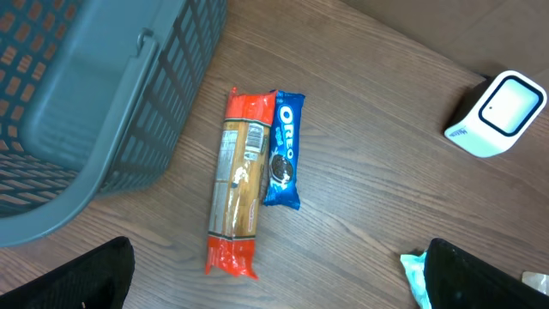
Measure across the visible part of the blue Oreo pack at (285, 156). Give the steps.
True size ≈ 18.4 cm
Endpoints: (281, 205), (292, 94)
Size in the image = √((292 - 281)² + (205 - 94)²) = 112 px
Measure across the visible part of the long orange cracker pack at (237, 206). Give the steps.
True size ≈ 27.3 cm
Endpoints: (230, 273), (249, 95)
Size in the image = √((249 - 230)² + (273 - 95)²) = 179 px
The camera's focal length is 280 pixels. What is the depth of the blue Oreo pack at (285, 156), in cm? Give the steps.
Distance from the camera = focal length · true size / size in the image = 280 · 18.4 / 112 = 46.0 cm
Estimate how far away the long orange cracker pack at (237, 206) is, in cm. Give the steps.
Distance from the camera = focal length · true size / size in the image = 280 · 27.3 / 179 = 42.7 cm
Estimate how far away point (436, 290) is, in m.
0.084
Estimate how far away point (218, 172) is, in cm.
43.9
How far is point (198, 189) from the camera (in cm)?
46.4
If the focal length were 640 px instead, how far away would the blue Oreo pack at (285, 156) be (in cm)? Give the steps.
Distance from the camera = focal length · true size / size in the image = 640 · 18.4 / 112 = 105.1 cm
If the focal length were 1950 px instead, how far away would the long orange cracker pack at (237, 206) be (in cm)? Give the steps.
Distance from the camera = focal length · true size / size in the image = 1950 · 27.3 / 179 = 297.4 cm
